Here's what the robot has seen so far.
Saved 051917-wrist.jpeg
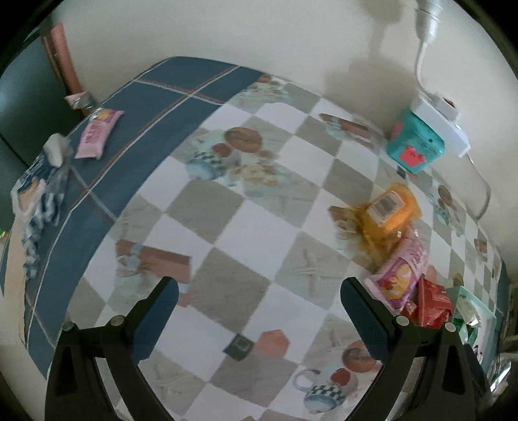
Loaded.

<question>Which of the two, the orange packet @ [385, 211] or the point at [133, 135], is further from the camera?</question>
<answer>The point at [133, 135].</answer>
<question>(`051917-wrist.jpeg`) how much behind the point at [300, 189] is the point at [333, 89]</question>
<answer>0.065 m.</answer>
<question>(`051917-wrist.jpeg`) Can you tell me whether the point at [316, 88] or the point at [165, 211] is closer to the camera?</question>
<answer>The point at [165, 211].</answer>
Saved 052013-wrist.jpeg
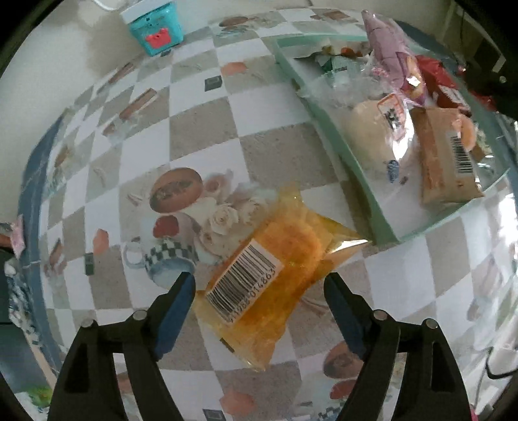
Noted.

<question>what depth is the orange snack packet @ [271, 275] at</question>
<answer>0.104 m.</answer>
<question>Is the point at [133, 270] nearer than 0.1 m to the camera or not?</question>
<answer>No.</answer>
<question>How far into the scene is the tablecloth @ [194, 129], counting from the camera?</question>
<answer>0.168 m.</answer>
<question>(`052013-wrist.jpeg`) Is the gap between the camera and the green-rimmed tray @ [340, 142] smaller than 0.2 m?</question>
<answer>Yes.</answer>
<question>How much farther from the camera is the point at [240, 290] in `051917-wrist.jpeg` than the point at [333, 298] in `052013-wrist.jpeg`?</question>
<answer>0.086 m.</answer>
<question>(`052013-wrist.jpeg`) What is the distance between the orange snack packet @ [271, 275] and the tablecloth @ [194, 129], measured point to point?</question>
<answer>0.149 m.</answer>
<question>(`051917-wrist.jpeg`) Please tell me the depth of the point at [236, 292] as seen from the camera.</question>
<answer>0.177 m.</answer>
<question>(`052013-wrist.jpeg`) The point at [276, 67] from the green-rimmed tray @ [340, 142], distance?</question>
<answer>0.134 m.</answer>
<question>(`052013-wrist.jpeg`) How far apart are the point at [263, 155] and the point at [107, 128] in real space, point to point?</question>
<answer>0.227 m.</answer>
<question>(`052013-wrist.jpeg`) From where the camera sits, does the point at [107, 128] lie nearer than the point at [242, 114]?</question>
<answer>No.</answer>
